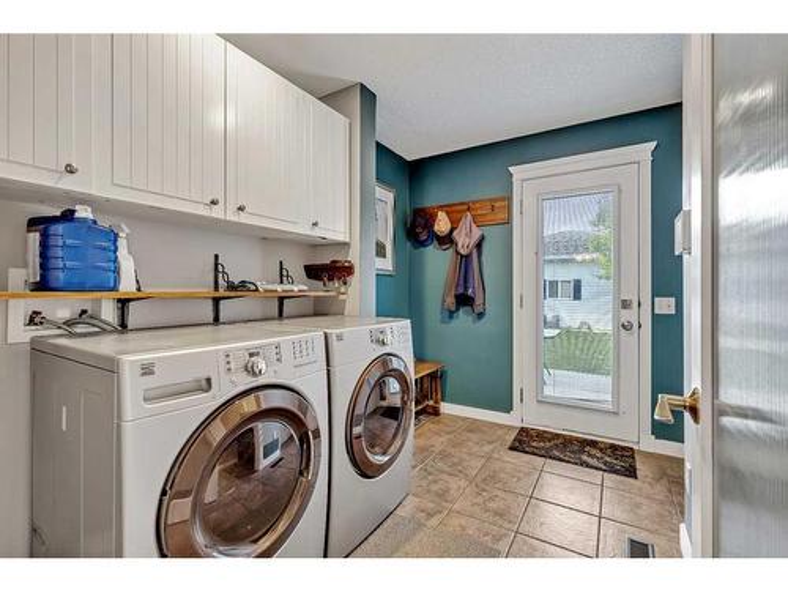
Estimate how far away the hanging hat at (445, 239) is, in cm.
329.5
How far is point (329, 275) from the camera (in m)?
2.223
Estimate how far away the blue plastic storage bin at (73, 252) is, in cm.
114.9
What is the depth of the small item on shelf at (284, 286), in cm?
187.4
